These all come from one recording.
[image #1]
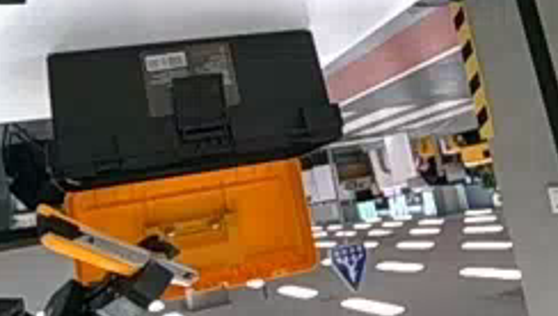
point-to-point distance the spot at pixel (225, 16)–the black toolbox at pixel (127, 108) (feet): 0.5
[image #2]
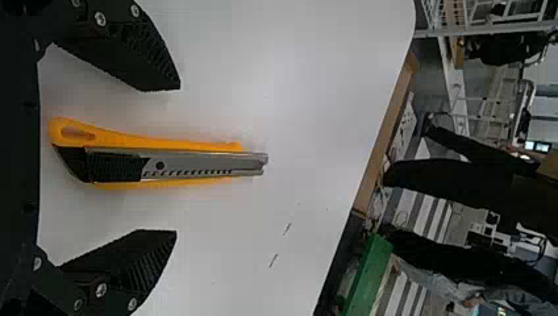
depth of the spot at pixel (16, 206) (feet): 0.3
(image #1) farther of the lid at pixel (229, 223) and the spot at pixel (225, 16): lid at pixel (229, 223)
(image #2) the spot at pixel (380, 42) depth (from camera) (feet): 1.3
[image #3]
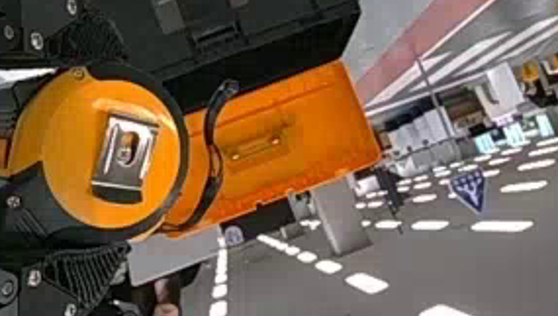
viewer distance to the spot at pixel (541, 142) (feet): 33.0
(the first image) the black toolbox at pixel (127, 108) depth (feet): 1.8
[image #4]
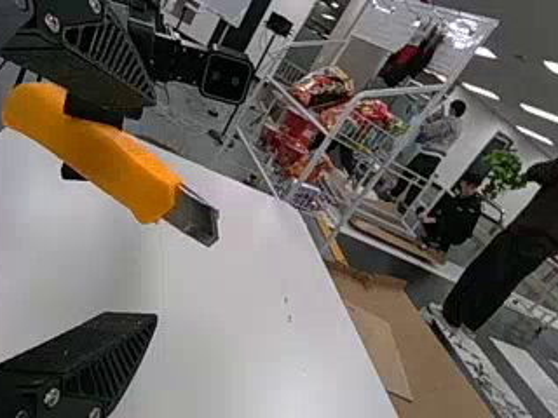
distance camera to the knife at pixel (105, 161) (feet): 0.6
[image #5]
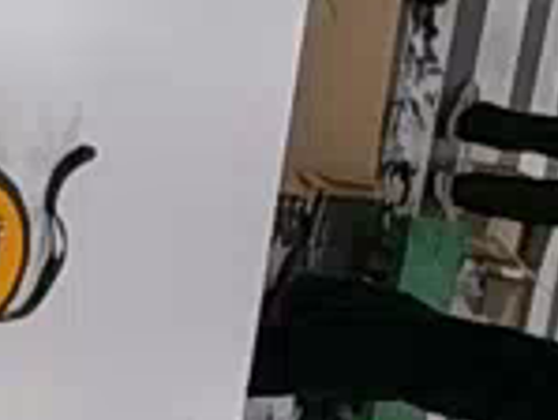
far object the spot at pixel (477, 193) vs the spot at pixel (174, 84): spot at pixel (477, 193)
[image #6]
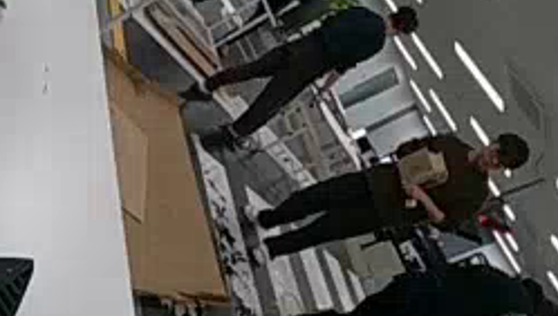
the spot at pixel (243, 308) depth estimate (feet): 9.3
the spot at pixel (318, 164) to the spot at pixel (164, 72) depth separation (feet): 9.1
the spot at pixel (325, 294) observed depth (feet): 15.5
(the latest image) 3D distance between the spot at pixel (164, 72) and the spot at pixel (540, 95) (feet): 13.3
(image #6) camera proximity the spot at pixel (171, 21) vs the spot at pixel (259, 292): spot at pixel (259, 292)
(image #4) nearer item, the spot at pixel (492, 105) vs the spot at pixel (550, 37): spot at pixel (550, 37)
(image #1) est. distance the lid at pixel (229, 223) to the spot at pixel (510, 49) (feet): 7.5
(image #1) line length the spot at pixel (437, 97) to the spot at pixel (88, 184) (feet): 19.1
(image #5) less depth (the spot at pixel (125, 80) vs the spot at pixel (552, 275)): spot at pixel (125, 80)
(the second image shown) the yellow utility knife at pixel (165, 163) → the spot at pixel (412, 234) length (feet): 10.5
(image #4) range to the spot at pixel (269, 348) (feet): 1.6
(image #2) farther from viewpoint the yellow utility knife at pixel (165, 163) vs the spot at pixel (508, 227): spot at pixel (508, 227)
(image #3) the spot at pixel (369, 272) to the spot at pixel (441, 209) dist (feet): 9.9
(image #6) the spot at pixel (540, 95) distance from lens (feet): 17.7
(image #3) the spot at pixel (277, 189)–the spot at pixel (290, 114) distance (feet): 0.4
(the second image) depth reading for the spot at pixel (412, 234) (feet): 9.6
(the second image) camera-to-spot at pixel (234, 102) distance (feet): 0.8
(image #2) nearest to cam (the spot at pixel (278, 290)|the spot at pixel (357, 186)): spot at pixel (278, 290)
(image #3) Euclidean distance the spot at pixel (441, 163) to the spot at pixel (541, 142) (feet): 8.0
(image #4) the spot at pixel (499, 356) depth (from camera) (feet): 9.5
